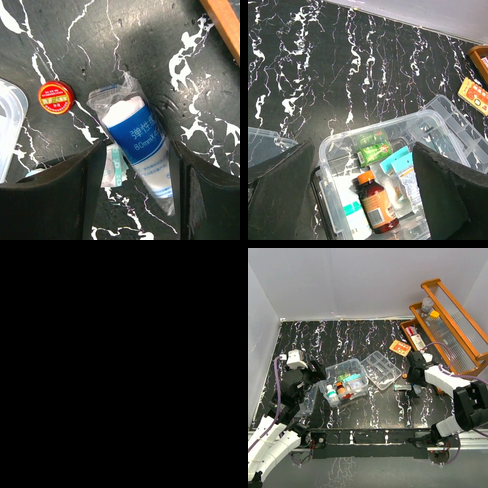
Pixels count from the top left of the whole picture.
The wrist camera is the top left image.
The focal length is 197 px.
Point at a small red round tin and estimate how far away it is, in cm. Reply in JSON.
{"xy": [56, 97], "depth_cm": 14.6}
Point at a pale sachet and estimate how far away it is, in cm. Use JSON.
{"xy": [112, 172], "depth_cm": 16.1}
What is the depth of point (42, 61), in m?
0.14
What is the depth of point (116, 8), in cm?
13.2
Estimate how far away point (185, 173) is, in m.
0.10
